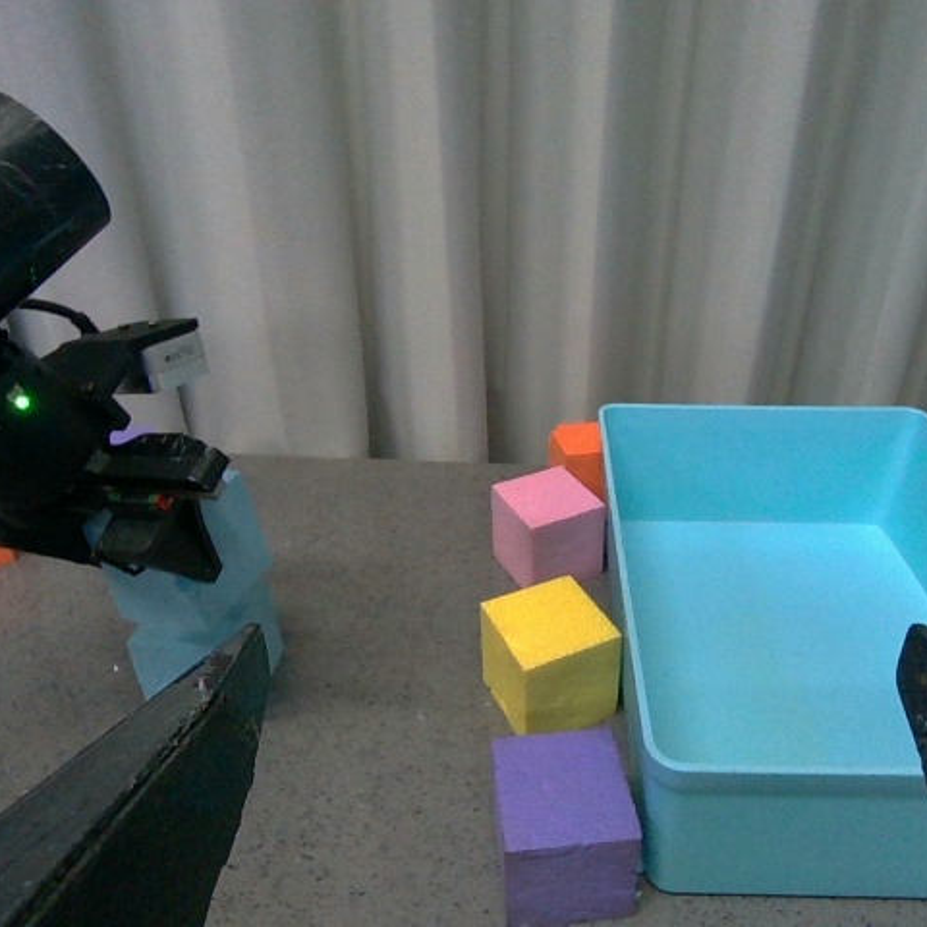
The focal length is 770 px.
Moving straight along its axis, the tool tip reaches the level of the block at (549,642) after nine inches.
